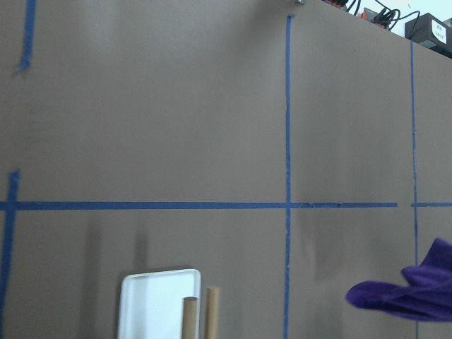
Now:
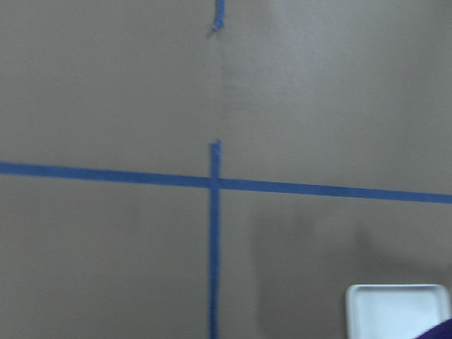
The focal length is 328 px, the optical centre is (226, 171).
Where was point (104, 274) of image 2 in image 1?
out of view
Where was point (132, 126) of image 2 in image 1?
out of view
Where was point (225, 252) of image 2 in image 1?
[18, 263]
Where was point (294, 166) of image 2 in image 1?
[87, 191]
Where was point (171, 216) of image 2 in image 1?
out of view
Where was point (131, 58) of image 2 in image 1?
out of view
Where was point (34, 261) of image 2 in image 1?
out of view
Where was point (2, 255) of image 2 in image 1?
out of view
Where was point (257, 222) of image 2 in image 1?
[49, 237]
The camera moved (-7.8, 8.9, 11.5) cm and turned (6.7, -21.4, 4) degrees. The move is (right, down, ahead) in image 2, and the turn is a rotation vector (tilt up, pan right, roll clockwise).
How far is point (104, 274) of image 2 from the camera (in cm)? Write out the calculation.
Match in image 1: out of view, so can't triangulate
Depth by eye ≈ 28.2 cm
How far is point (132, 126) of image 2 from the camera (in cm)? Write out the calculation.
Match in image 1: out of view, so can't triangulate
Depth by eye ≈ 31.6 cm
